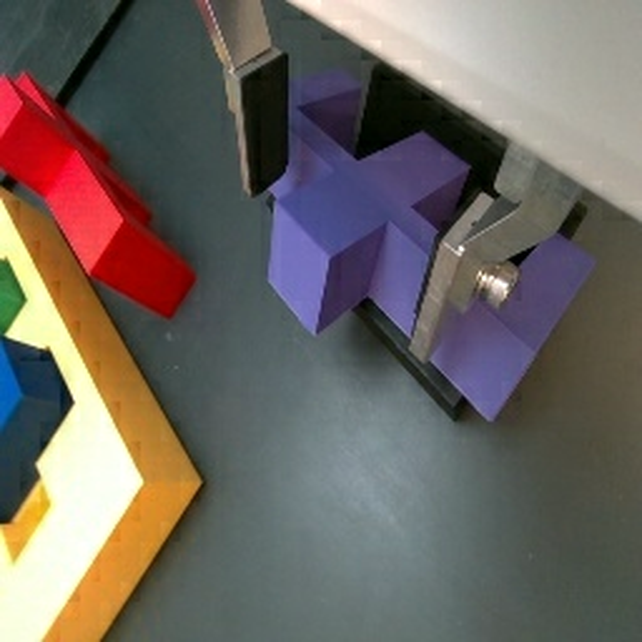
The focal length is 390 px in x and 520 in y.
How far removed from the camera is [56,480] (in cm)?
21.0

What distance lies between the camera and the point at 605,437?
17.9 cm

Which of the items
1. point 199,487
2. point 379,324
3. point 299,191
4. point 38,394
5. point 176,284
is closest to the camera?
point 299,191

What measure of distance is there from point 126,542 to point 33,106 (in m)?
0.193

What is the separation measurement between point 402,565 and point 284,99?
0.568 feet

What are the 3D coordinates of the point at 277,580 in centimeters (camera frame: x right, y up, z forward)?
(-2.0, -10.6, 21.5)

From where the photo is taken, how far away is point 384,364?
0.721 ft

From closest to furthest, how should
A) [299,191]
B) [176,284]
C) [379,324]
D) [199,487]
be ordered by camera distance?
[299,191]
[379,324]
[199,487]
[176,284]

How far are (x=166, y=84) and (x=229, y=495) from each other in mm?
258

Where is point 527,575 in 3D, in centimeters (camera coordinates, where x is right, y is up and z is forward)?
(9.8, -8.7, 17.8)

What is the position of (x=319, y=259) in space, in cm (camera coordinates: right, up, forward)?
(0.2, 1.7, 14.2)

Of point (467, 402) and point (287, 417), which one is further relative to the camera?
point (287, 417)

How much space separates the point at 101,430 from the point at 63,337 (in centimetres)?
5.6

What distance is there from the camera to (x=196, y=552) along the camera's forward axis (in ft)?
0.765

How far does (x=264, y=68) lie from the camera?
147 millimetres

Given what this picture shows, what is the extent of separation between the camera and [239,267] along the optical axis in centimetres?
26.6

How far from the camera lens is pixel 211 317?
0.869ft

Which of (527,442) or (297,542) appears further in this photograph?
(297,542)

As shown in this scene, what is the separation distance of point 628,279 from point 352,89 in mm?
160

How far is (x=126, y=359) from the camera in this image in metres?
0.265

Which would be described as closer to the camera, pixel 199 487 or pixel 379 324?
pixel 379 324

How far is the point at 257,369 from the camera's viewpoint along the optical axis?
0.806 feet

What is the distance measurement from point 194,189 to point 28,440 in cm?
16.2
